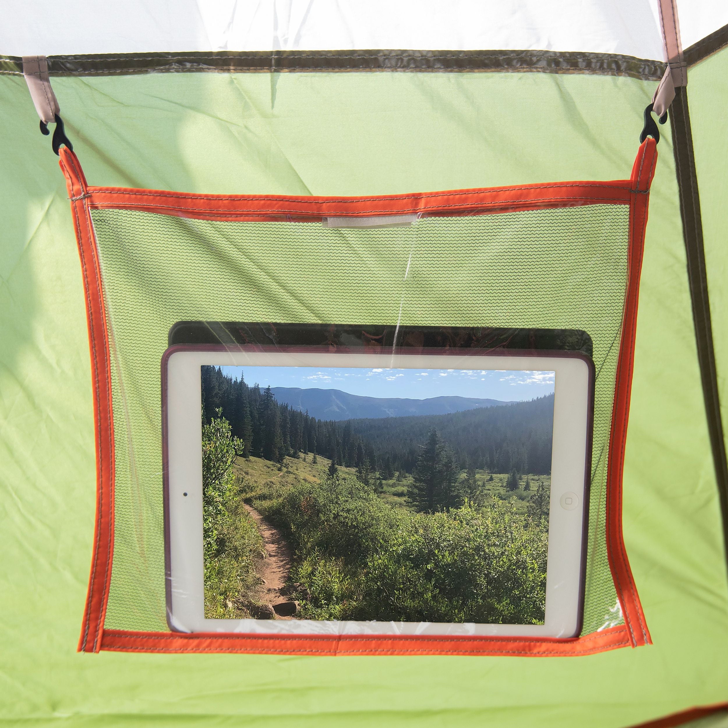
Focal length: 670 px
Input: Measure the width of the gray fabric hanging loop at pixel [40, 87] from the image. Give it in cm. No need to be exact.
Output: 1 cm
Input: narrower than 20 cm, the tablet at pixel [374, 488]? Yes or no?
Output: Yes
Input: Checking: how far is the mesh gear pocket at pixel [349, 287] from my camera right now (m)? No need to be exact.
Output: 0.33 m
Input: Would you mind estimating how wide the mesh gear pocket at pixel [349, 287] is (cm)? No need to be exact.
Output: 26 cm
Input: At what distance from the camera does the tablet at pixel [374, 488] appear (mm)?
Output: 322 mm
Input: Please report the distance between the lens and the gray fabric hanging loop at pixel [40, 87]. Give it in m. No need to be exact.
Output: 0.32 m
